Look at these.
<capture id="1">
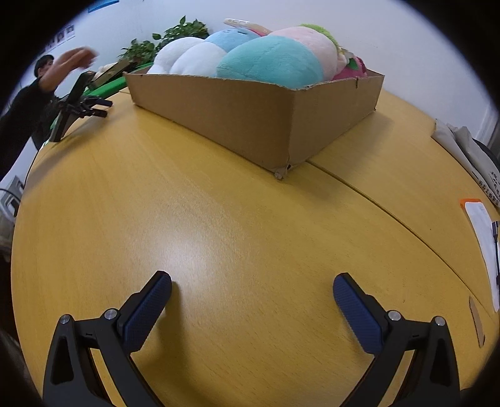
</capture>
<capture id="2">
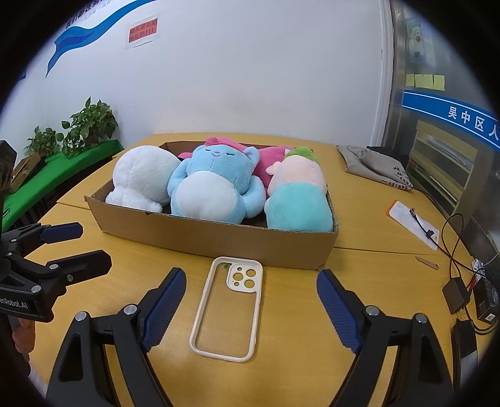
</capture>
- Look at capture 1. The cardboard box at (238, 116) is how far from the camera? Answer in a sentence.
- I'd say 15.0 centimetres.
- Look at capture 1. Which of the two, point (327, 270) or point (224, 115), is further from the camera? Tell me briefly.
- Point (224, 115), I'd say.
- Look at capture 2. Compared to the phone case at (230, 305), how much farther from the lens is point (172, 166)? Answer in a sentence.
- Point (172, 166) sits 11.7 centimetres further back.
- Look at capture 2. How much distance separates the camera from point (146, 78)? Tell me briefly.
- About 83.7 centimetres.
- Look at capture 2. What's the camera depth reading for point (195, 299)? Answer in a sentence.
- It's roughly 23.4 centimetres from the lens.
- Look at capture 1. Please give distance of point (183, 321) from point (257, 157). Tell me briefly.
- Close to 14.6 centimetres.
